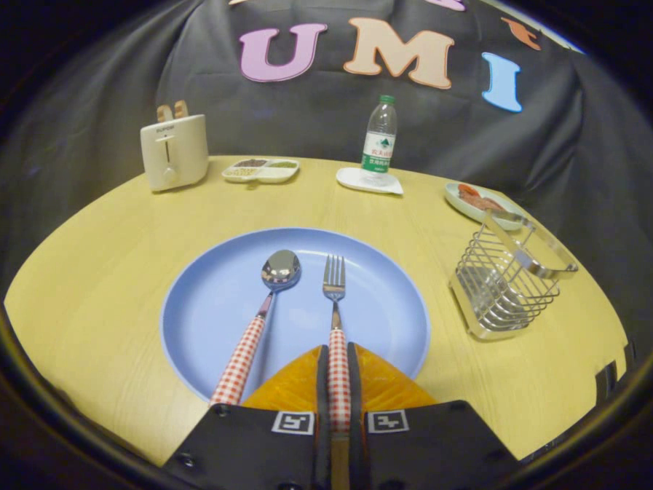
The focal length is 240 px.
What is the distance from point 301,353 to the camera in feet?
0.513

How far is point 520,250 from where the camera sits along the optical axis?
0.130 metres

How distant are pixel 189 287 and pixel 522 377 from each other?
1.029ft

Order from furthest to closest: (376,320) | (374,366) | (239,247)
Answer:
(239,247), (376,320), (374,366)

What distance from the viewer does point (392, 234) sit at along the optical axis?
327 mm

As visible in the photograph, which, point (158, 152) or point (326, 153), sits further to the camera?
point (326, 153)

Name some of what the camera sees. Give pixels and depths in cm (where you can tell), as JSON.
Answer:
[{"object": "blue plate", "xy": [212, 303], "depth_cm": 18.5}, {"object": "fork", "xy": [335, 294], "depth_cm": 20.5}, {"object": "wire cutlery holder", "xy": [509, 282]}, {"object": "water bottle", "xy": [379, 138]}, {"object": "white toaster", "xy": [174, 151], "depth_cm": 36.0}, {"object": "divided white dish", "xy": [260, 170], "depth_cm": 48.6}]

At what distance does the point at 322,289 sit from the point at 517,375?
211mm

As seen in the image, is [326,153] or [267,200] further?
[326,153]

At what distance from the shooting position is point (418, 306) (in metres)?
0.175

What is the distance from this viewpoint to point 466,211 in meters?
0.397

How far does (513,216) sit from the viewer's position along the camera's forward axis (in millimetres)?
188

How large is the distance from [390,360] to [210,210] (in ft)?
1.141

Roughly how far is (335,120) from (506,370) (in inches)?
31.31

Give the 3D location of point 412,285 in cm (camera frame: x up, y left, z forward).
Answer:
(-3.9, -7.3, 19.1)

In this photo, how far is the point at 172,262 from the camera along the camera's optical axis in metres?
0.239

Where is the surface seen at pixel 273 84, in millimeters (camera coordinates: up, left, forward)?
(601, 184, 595)

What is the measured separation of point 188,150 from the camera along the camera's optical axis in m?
0.378
